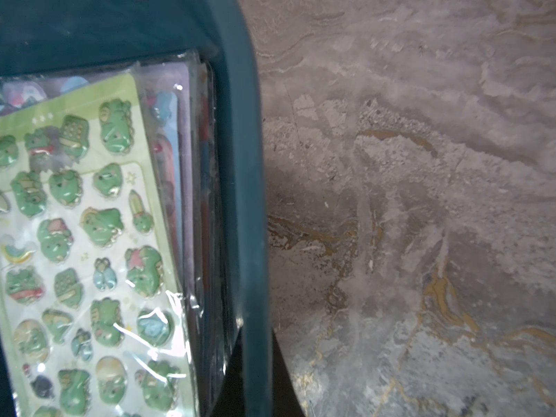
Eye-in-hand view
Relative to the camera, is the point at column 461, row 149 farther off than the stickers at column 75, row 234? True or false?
true
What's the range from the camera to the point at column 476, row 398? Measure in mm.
123
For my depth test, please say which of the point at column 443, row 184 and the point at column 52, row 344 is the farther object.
point at column 443, row 184
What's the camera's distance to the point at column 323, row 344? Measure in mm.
135
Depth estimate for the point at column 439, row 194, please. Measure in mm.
128
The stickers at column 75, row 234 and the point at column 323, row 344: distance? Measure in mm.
132
